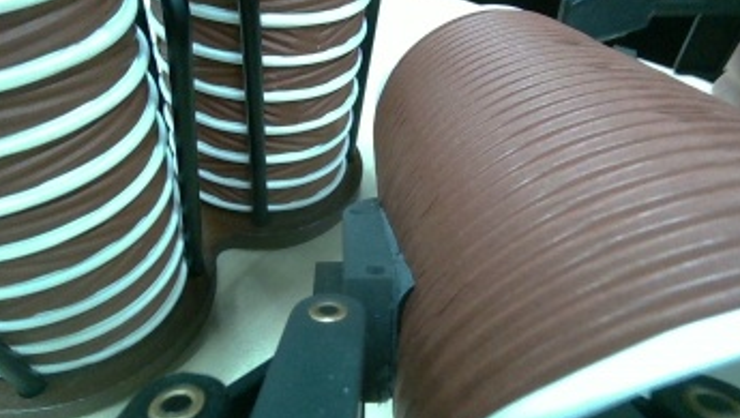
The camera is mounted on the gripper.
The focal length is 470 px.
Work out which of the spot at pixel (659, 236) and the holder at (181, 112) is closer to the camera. The spot at pixel (659, 236).
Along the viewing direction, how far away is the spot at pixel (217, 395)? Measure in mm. 59 mm.
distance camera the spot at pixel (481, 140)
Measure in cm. 8.5 cm.
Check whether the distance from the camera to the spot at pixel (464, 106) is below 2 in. No.
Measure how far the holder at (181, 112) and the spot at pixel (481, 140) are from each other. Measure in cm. 9.1 cm.
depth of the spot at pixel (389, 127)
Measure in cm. 12.5 cm.
